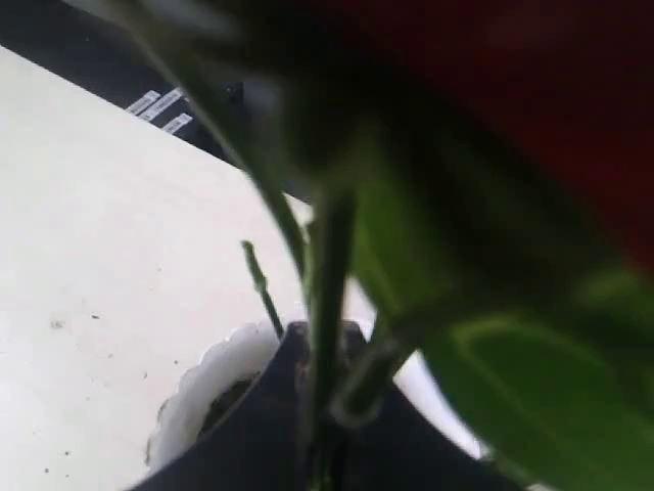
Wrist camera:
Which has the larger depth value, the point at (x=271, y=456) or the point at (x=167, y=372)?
The point at (x=167, y=372)
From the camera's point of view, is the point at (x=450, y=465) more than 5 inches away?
No
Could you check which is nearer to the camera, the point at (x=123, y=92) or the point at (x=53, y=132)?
The point at (x=53, y=132)
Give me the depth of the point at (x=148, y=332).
11.7 inches
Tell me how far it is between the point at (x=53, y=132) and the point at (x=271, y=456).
15.7 inches
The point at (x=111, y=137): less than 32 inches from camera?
Yes
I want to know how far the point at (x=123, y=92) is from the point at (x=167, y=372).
22.2 inches
